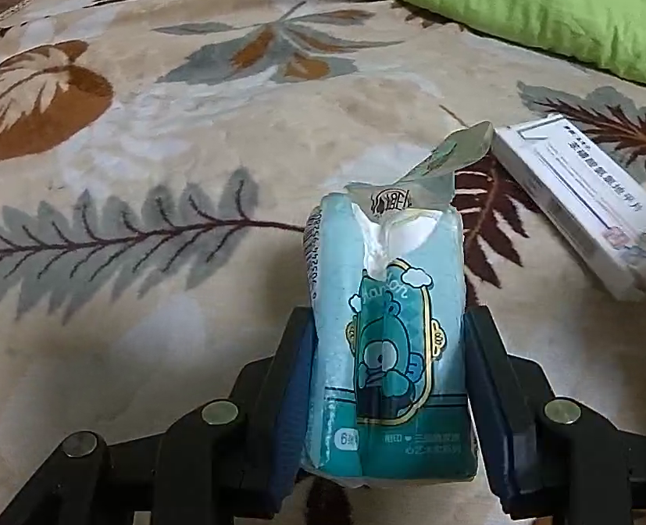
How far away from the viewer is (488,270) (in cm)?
20.4

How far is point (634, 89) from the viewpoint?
336mm

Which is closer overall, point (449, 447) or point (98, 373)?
point (449, 447)

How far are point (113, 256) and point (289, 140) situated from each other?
100 mm

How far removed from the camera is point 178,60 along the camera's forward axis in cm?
27.9

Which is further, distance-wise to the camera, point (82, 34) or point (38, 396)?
point (82, 34)

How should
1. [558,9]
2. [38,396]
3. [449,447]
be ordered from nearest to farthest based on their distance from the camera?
1. [449,447]
2. [38,396]
3. [558,9]

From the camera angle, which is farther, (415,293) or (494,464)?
(415,293)

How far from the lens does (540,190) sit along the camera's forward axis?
0.223 metres

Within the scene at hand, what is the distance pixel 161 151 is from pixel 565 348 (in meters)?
0.208

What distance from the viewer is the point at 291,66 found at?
285 millimetres

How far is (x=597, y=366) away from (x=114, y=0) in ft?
1.399

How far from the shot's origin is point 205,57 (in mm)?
283

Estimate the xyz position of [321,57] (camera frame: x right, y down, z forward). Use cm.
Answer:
(-0.3, -13.3, 29.4)

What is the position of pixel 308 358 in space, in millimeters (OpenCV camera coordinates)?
(-4, 22, 109)

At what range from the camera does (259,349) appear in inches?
6.57

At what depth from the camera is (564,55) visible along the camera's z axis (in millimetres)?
355

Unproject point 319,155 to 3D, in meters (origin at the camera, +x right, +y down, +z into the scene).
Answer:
(-0.002, -0.050, 0.223)

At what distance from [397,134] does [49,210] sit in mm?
181

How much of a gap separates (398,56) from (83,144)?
0.706 feet

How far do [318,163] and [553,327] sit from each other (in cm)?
12.9

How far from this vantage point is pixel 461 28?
36.2 centimetres

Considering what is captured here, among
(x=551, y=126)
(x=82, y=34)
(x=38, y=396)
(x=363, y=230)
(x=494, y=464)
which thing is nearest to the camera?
(x=494, y=464)
